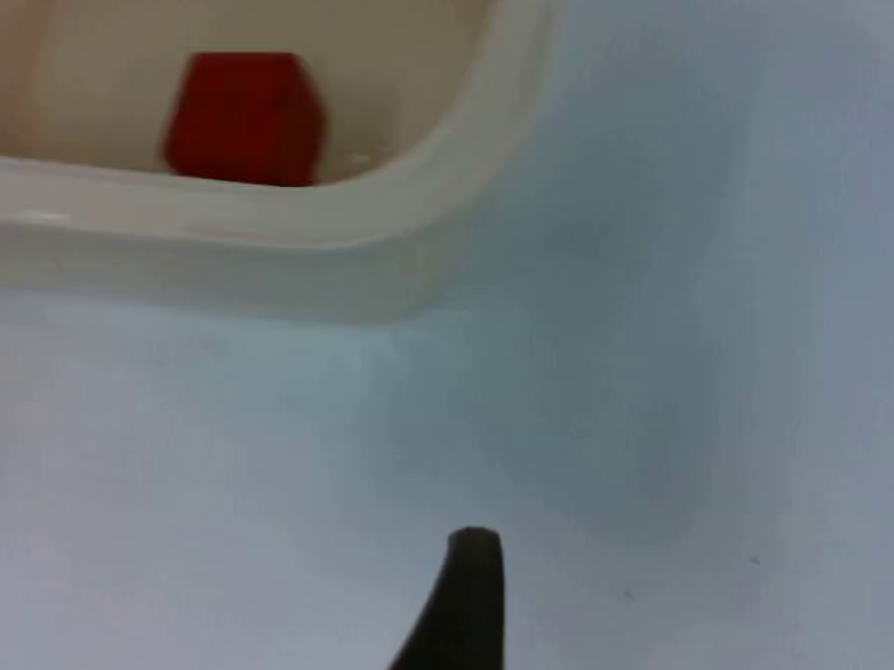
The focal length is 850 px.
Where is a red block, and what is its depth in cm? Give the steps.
Location: (247, 117)
Edges: (175, 108), (325, 124)
Span in the image = sqrt((325 - 175)^2 + (124 - 108)^2) = 151 px
Real span ≈ 7.3 cm
Depth = focal length * real span / span in the image = 850 * 7.3 / 151 = 41.1 cm
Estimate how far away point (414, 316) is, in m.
0.402
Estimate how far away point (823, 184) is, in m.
0.417
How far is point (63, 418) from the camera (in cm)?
39.0
